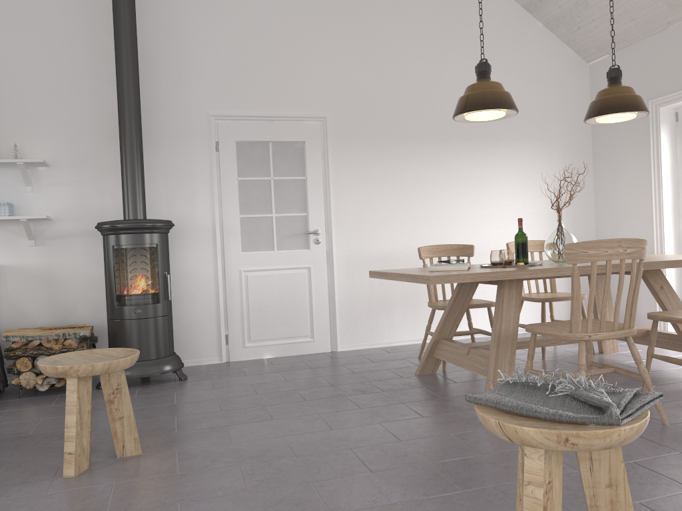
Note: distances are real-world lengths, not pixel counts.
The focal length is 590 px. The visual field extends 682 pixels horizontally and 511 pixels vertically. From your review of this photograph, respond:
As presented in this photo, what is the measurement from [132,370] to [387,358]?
1.94m

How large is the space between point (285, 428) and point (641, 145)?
13.8 feet

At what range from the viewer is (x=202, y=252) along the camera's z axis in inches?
192

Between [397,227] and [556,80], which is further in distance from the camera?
[556,80]

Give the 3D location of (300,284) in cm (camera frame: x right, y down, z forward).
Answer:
(-35, 25, 511)

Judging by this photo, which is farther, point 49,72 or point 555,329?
point 49,72

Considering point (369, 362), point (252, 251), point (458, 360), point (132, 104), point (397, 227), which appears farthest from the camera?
point (397, 227)

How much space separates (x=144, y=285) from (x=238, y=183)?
126 cm

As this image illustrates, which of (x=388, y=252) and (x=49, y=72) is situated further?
(x=388, y=252)

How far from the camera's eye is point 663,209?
5.17 m

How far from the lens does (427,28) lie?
5.44m

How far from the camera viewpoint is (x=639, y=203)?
539 centimetres

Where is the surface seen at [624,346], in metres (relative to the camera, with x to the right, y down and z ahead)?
(2.30, 0.74, 4.79)

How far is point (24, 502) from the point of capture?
89.1 inches

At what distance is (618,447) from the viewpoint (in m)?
1.50

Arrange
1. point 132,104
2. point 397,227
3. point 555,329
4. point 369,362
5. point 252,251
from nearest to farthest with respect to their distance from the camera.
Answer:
point 555,329 < point 132,104 < point 369,362 < point 252,251 < point 397,227

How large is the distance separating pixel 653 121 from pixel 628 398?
175 inches

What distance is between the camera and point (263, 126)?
503cm

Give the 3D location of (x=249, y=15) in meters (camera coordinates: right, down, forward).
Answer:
(-0.77, -2.03, 4.99)

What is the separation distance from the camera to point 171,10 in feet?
15.8

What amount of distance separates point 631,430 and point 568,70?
526 cm

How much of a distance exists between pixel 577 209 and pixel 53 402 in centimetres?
491

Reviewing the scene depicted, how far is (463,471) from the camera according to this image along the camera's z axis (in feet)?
7.77
